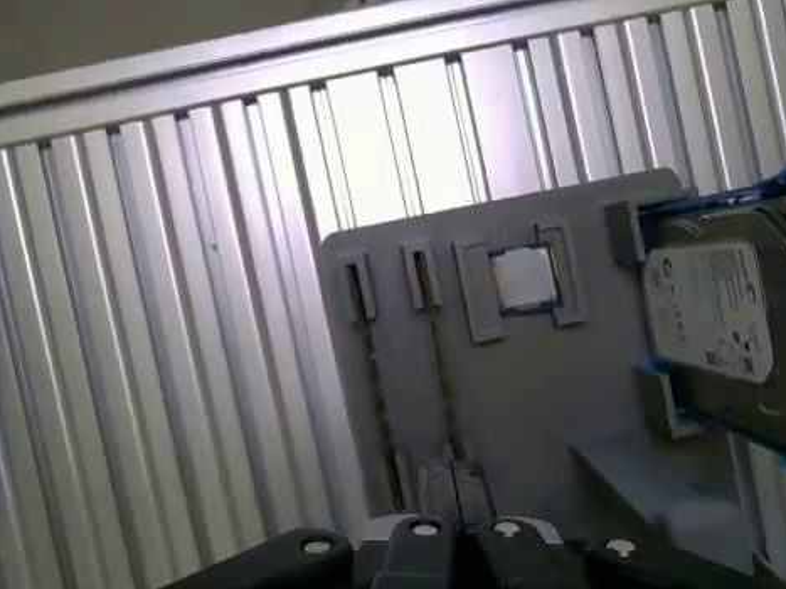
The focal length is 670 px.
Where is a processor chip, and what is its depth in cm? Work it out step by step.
Pixel: (524, 280)
Endpoints: (518, 247), (530, 310)
Span in pixels = sqrt((530 - 518)**2 + (310 - 247)**2) = 64 px
Real span ~ 3.5 cm
Depth = focal length * real span / span in pixels = 670 * 3.5 / 64 = 36.6 cm
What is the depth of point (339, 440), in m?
0.379
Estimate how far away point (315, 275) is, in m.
0.379
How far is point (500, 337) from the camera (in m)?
0.373
